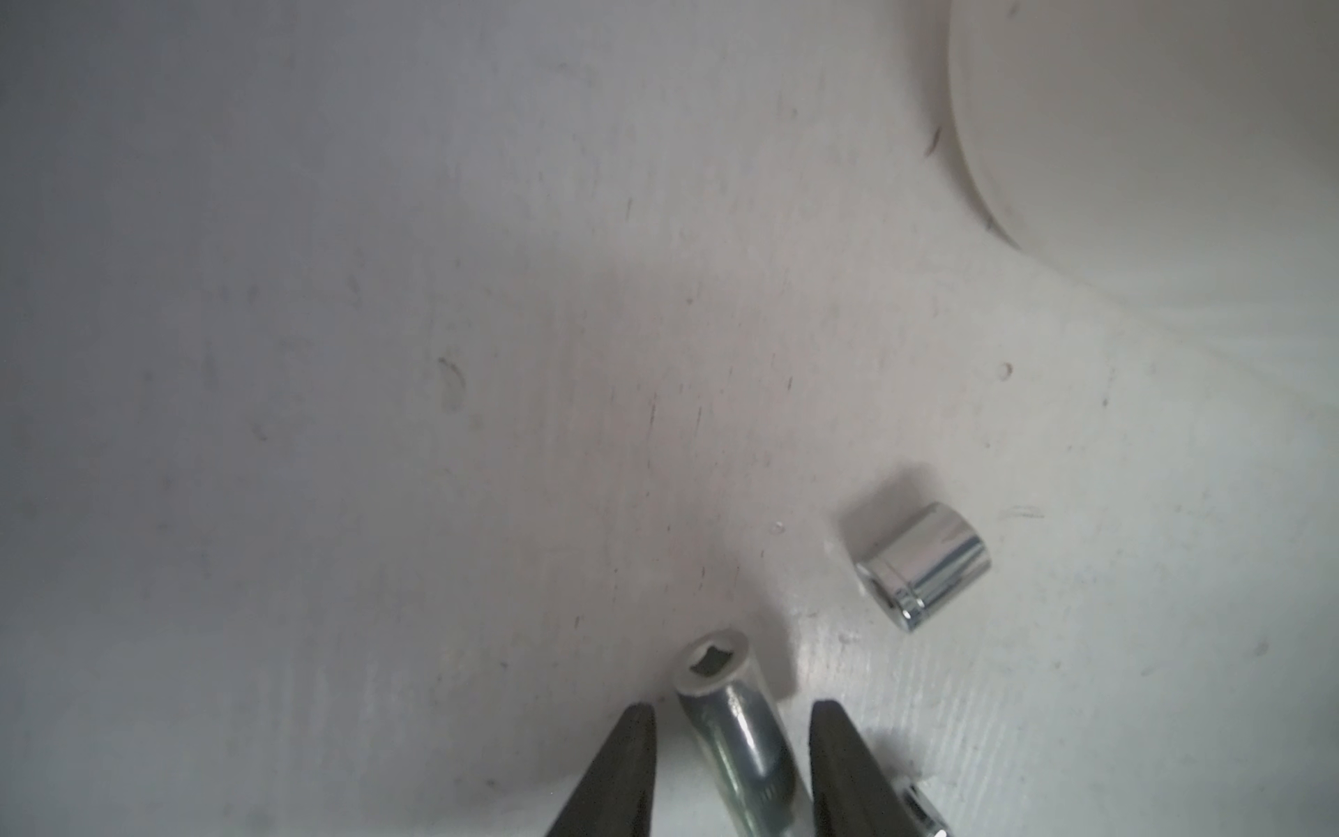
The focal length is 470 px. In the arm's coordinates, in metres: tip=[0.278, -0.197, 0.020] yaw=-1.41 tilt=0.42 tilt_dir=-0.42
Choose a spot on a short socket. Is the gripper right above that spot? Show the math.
Short socket: pixel (922, 566)
Going straight down, the gripper lands at: (700, 706)
Gap right in the image ≈ 0.047 m
Gap up in the image ≈ 0.026 m
Image right, in the arm's axes = (cos(yaw), sin(yaw)) = (cos(-1.41), sin(-1.41)) = (0.160, -0.987)
Image up, in the arm's axes = (-sin(yaw), cos(yaw)) = (0.987, 0.160)
Move = gap right * image right + gap up * image up = 0.047 * (0.160, -0.987) + 0.026 * (0.987, 0.160) = (0.033, -0.042) m
New position = tip + move = (0.278, -0.197) + (0.033, -0.042) = (0.311, -0.239) m
Length of the move = sqrt(0.033^2 + (-0.042)^2) = 0.053 m
Lined up (within 0.02 m)? 0.053 >= 0.02, so no
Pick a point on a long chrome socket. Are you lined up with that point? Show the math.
Long chrome socket: pixel (730, 716)
Going straight down, the gripper lands at: (700, 706)
Gap right in the image ≈ 0.004 m
Gap up in the image ≈ 0.002 m
Image right, in the arm's axes = (cos(yaw), sin(yaw)) = (cos(-1.41), sin(-1.41)) = (0.160, -0.987)
Image up, in the arm's axes = (-sin(yaw), cos(yaw)) = (0.987, 0.160)
Move = gap right * image right + gap up * image up = 0.004 * (0.160, -0.987) + 0.002 * (0.987, 0.160) = (0.003, -0.004) m
New position = tip + move = (0.278, -0.197) + (0.003, -0.004) = (0.281, -0.201) m
Length of the move = sqrt(0.003^2 + (-0.004)^2) = 0.005 m
Lined up (within 0.02 m)? 0.005 < 0.02, so yes
